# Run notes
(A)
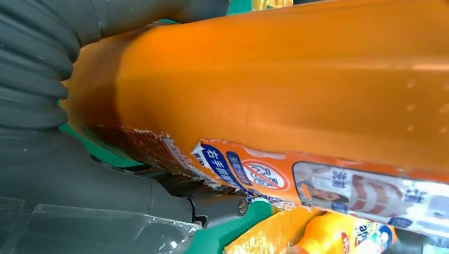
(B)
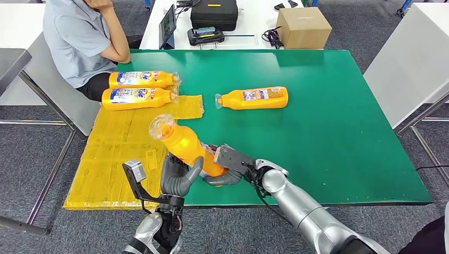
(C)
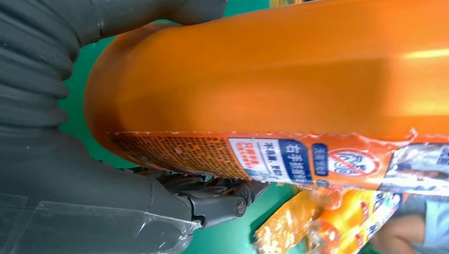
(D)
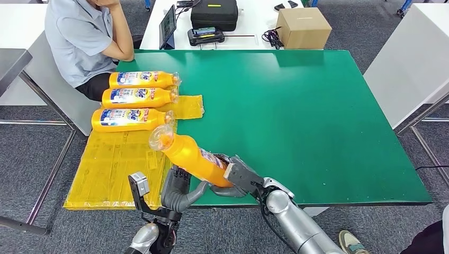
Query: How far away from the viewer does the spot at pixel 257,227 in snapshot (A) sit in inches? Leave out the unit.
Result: 14.1
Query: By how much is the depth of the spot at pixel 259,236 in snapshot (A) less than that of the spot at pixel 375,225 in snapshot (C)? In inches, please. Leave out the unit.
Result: 3.9
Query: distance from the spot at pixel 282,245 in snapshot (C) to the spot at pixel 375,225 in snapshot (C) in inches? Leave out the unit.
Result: 8.3
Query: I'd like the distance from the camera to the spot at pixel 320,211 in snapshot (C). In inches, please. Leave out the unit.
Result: 17.1
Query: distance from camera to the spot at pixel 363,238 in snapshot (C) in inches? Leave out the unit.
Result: 17.9
